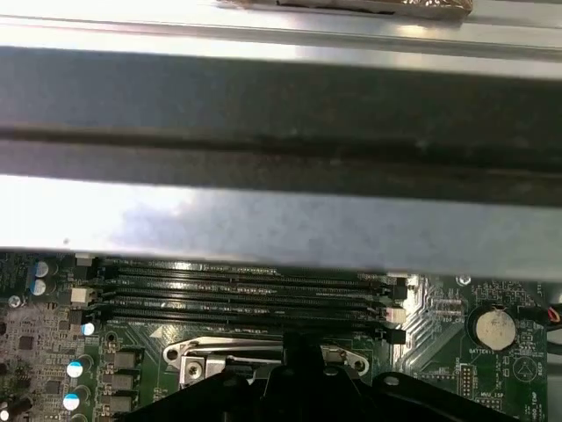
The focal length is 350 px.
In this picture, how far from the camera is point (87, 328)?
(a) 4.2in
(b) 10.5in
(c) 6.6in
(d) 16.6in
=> (c) 6.6in
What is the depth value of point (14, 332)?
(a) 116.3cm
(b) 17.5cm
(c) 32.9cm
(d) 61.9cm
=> (b) 17.5cm
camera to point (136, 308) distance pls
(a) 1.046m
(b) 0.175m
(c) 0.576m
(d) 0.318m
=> (b) 0.175m
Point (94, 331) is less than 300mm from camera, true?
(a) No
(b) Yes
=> (b) Yes
